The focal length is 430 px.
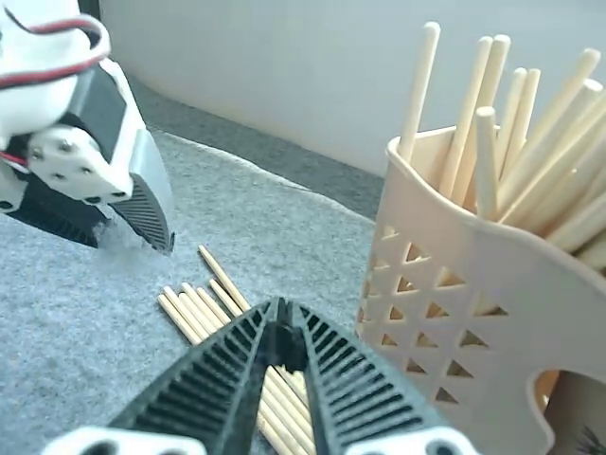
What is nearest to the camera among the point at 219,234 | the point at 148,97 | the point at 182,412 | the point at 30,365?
the point at 182,412

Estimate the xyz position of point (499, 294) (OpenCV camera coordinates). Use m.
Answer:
(0.057, 0.020, 0.131)

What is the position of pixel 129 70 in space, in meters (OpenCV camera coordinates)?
(-0.285, -0.243, 0.664)

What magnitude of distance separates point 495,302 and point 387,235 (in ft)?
0.159

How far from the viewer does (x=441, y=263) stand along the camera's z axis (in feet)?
0.478

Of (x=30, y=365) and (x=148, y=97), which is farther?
(x=148, y=97)

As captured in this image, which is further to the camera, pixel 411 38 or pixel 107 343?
pixel 411 38

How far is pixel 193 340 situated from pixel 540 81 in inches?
14.17

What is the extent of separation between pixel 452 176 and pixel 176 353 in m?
0.188

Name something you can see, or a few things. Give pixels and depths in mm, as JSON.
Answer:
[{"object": "pale wall", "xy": [285, 66], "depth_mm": 516}, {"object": "loose chopsticks", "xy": [204, 307], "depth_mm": 288}]

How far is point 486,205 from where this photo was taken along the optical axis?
0.415 feet

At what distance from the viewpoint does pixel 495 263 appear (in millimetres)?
128

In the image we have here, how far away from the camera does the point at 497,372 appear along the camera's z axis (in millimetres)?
140

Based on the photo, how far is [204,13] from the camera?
543 millimetres

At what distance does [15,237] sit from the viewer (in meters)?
0.324

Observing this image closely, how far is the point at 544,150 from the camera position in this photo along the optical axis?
120mm

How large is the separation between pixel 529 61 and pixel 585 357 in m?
0.344

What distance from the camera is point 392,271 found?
16.9cm
